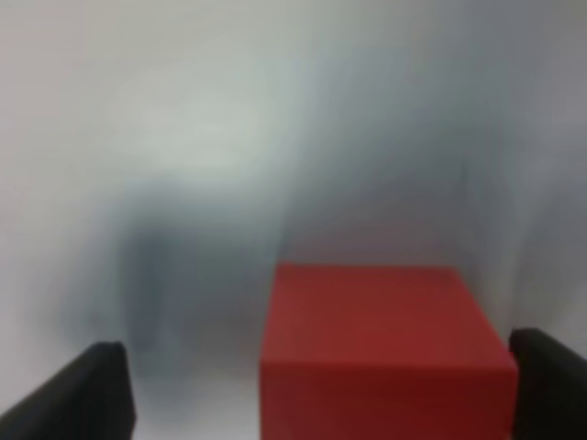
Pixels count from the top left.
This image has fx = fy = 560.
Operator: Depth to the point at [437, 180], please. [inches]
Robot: 5.3 inches
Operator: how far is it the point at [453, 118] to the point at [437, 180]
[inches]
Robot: 0.6 inches
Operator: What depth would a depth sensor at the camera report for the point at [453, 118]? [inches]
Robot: 5.1 inches
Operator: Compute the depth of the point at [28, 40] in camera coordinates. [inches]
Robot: 4.9 inches
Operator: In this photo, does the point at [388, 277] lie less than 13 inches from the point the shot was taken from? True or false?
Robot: True
